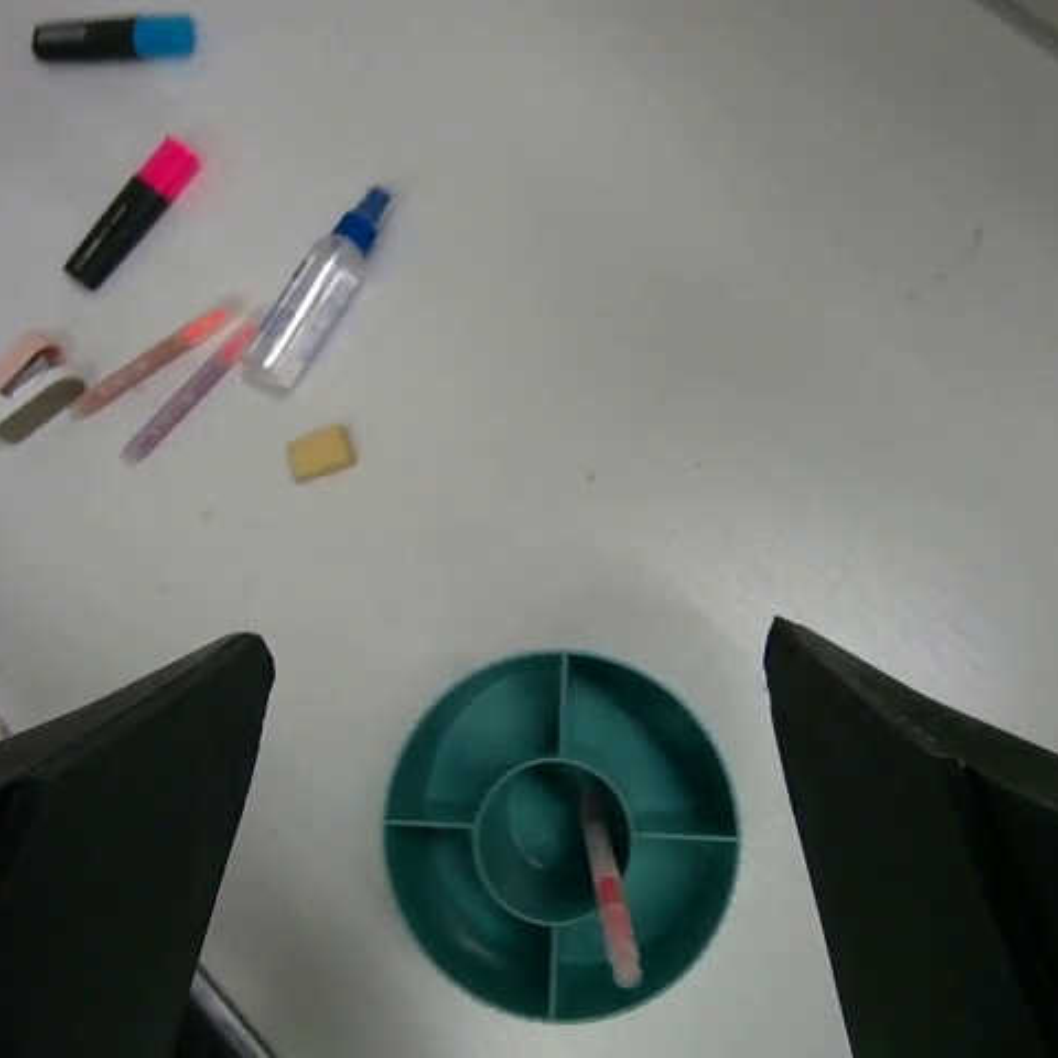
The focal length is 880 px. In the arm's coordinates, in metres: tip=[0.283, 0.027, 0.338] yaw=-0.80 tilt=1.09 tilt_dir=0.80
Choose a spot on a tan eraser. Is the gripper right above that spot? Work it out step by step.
Tan eraser: pixel (318, 452)
Where the gripper would land: (573, 698)
Error right in the image ~ -0.141 m
Error up in the image ~ 0.137 m
Image right, in the arm's axes = (cos(yaw), sin(yaw)) = (cos(-0.80), sin(-0.80)) = (0.697, -0.717)
Image up, in the arm's axes = (-sin(yaw), cos(yaw)) = (0.717, 0.697)
Move = error right * image right + error up * image up = -0.141 * (0.697, -0.717) + 0.137 * (0.717, 0.697) = (0.000, 0.197) m
New position = tip + move = (0.283, 0.027) + (0.000, 0.197) = (0.283, 0.224) m
Distance to move = sqrt(0.000**2 + 0.197**2) = 0.197 m
Lined up (within 0.02 m)? 0.197 >= 0.02, so no
